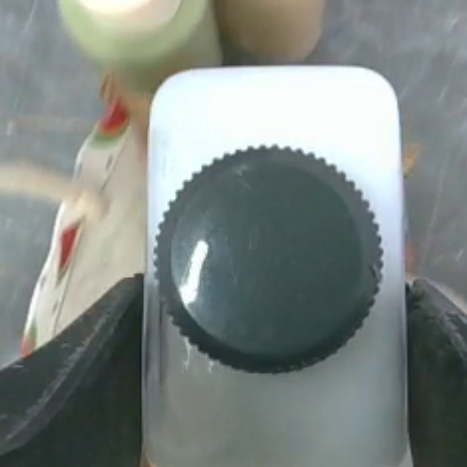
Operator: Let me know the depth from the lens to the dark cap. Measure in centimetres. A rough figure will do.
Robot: 12 cm
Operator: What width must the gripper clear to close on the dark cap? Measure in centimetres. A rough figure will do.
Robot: 4 cm
